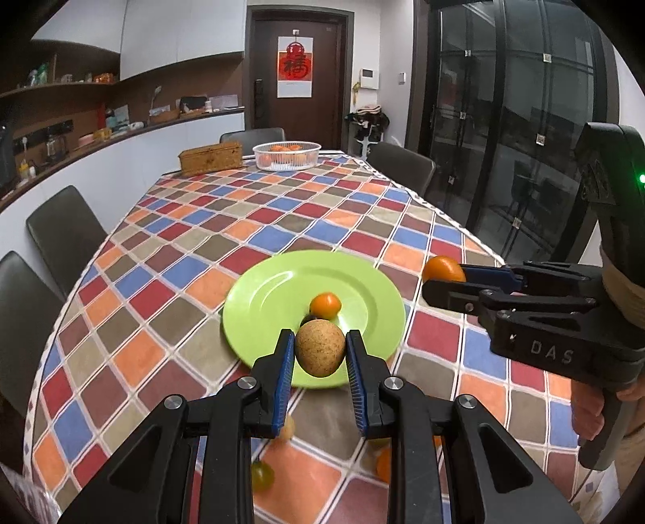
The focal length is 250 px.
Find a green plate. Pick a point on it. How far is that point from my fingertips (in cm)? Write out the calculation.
Where the fingertips would meet: pixel (319, 338), depth ≈ 13.1 cm
Green plate: pixel (269, 299), depth ≈ 31.8 cm
Ahead = object depth - fingertip depth = 31.8 - 13.1 = 18.7 cm
Right of the fingertips ≈ -6.5 cm
Down from the fingertips ≈ -0.2 cm
Straight-line distance = sqrt(ahead^2 + right^2 + down^2) = sqrt(18.7^2 + (-6.5)^2 + (-0.2)^2) = 19.8 cm
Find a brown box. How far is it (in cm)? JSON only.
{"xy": [218, 157], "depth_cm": 82.4}
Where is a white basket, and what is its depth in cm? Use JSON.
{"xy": [269, 161], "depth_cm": 80.8}
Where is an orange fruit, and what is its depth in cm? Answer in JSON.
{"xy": [440, 268], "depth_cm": 15.1}
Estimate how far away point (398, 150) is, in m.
0.79
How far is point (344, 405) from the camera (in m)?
0.21
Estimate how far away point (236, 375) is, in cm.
23.6
